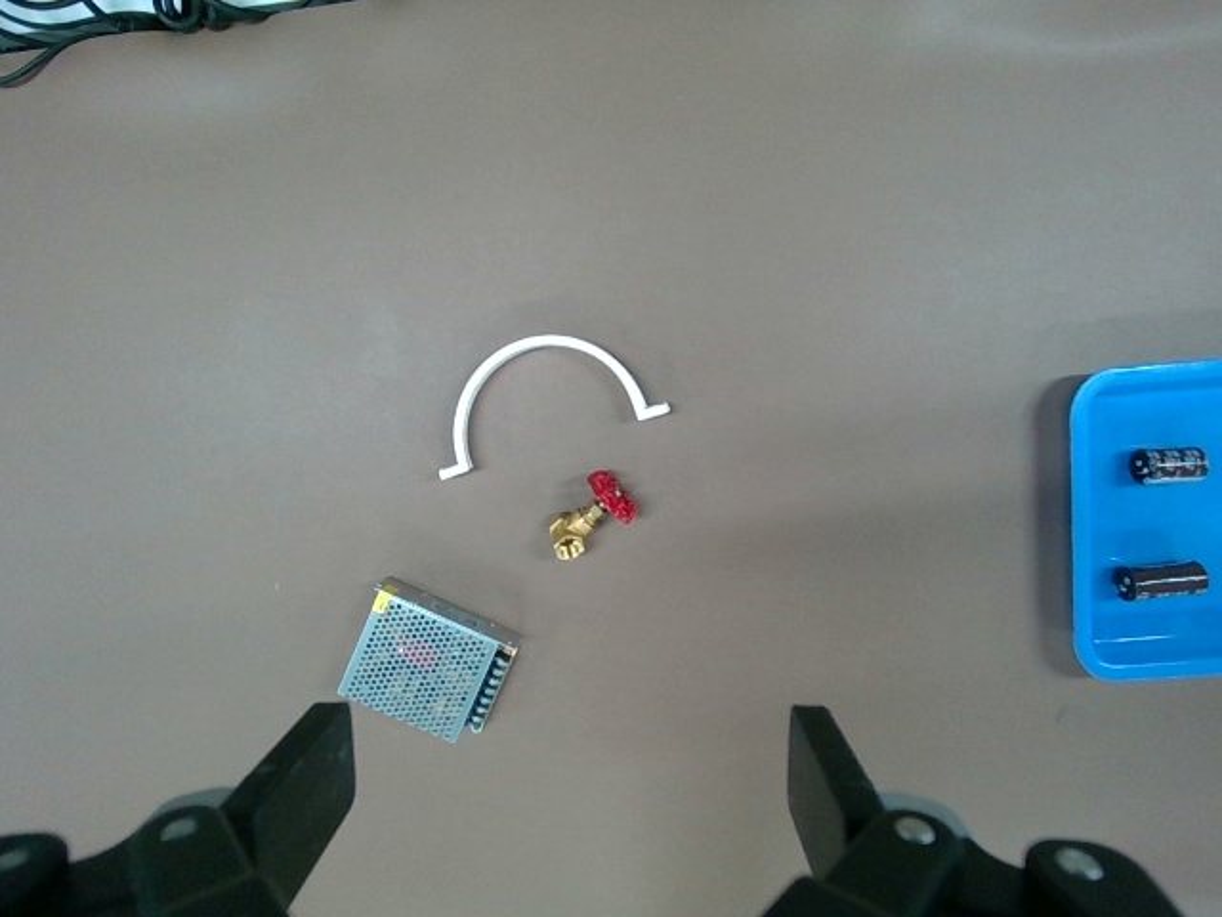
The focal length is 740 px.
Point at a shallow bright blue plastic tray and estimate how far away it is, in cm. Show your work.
Pixel: (1131, 409)
Endpoints: (1145, 367), (1145, 677)
Apparent size = 677 - 367 = 310 px
Actual size: about 26.0 cm
Depth = focal length * actual size / apparent size = 740 * 26.0 / 310 = 62.1 cm
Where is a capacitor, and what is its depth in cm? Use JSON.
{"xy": [1159, 581], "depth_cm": 61.5}
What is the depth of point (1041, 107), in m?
0.609
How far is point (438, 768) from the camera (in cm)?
66.8
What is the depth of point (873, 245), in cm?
62.1
